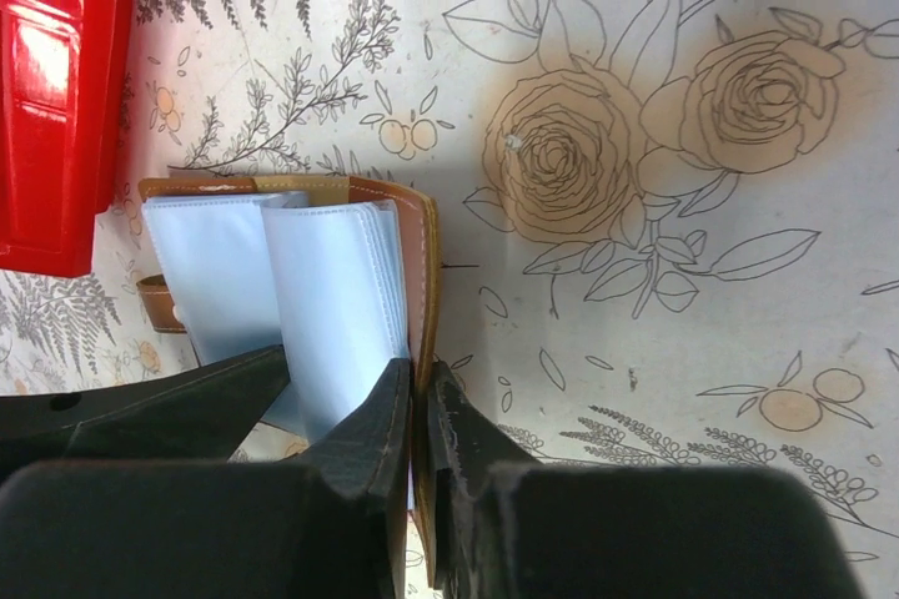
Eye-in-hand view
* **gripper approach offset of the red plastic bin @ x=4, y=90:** 0.079 m
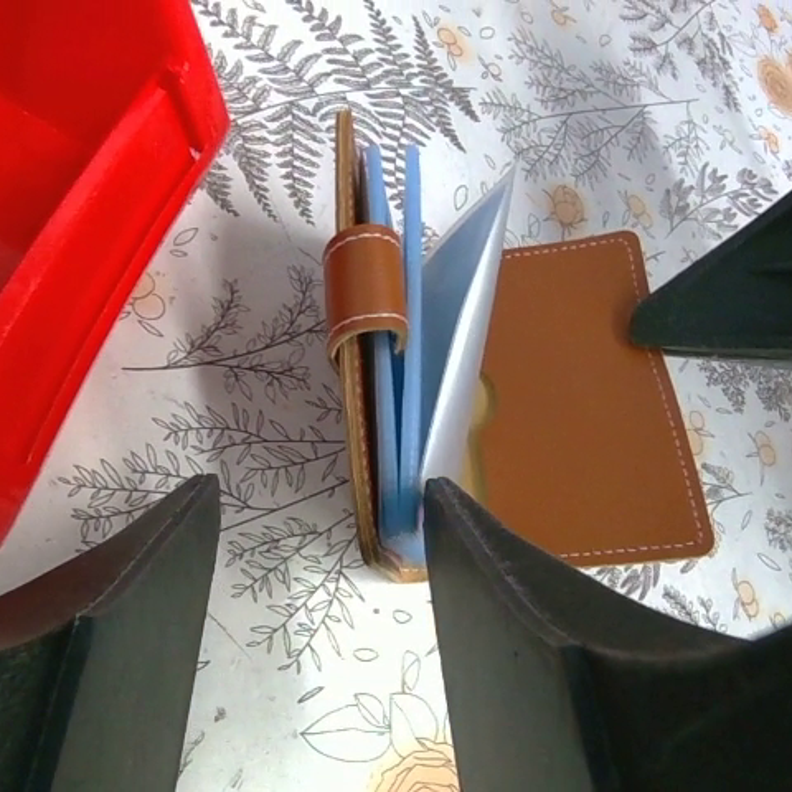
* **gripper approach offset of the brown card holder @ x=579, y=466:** 0.034 m
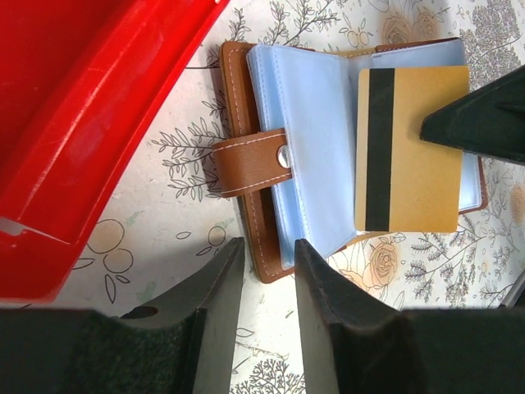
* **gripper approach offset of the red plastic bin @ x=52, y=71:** 0.021 m
